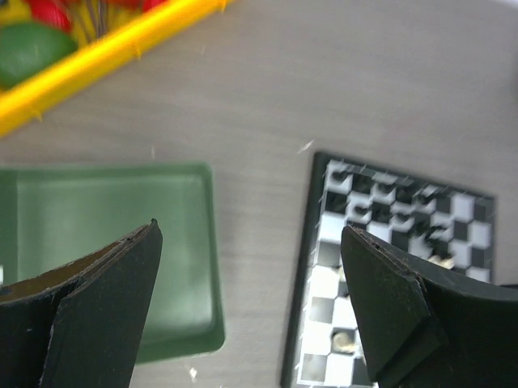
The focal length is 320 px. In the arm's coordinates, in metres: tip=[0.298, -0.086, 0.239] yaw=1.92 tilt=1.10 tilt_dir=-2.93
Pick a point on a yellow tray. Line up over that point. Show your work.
Yellow tray: pixel (141, 31)
Going straight down, the gripper lands at: (205, 250)
Error right in the image: about -0.077 m
Error up in the image: about 0.213 m
Image right, in the arm's axes = (cos(yaw), sin(yaw)) = (cos(1.92), sin(1.92)) = (-0.342, 0.940)
Image up, in the arm's axes = (-sin(yaw), cos(yaw)) = (-0.940, -0.342)
Move = error right * image right + error up * image up = -0.077 * (-0.342, 0.940) + 0.213 * (-0.940, -0.342) = (-0.174, -0.145) m
Goal = tip + move = (0.298, -0.086) + (-0.174, -0.145) = (0.124, -0.231) m
Length of the move = sqrt((-0.174)^2 + (-0.145)^2) = 0.226 m
Lined up before moving (within 0.02 m)? 0.226 >= 0.02, so no
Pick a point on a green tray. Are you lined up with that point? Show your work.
Green tray: pixel (61, 213)
Going straight down, the gripper lands at: (205, 250)
Error right in the image: about -0.148 m
Error up in the image: about 0.036 m
Image right, in the arm's axes = (cos(yaw), sin(yaw)) = (cos(1.92), sin(1.92)) = (-0.342, 0.940)
Image up, in the arm's axes = (-sin(yaw), cos(yaw)) = (-0.940, -0.342)
Move = error right * image right + error up * image up = -0.148 * (-0.342, 0.940) + 0.036 * (-0.940, -0.342) = (0.017, -0.151) m
Goal = tip + move = (0.298, -0.086) + (0.017, -0.151) = (0.315, -0.237) m
Length of the move = sqrt(0.017^2 + (-0.151)^2) = 0.152 m
Lined up (within 0.02 m)? 0.152 >= 0.02, so no
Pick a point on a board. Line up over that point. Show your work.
Board: pixel (438, 221)
Going straight down, the gripper lands at: (205, 250)
Error right in the image: about 0.303 m
Error up in the image: about 0.037 m
Image right, in the arm's axes = (cos(yaw), sin(yaw)) = (cos(1.92), sin(1.92)) = (-0.342, 0.940)
Image up, in the arm's axes = (-sin(yaw), cos(yaw)) = (-0.940, -0.342)
Move = error right * image right + error up * image up = 0.303 * (-0.342, 0.940) + 0.037 * (-0.940, -0.342) = (-0.138, 0.272) m
Goal = tip + move = (0.298, -0.086) + (-0.138, 0.272) = (0.160, 0.186) m
Length of the move = sqrt((-0.138)^2 + 0.272^2) = 0.305 m
Lined up before moving (within 0.02 m)? 0.305 >= 0.02, so no
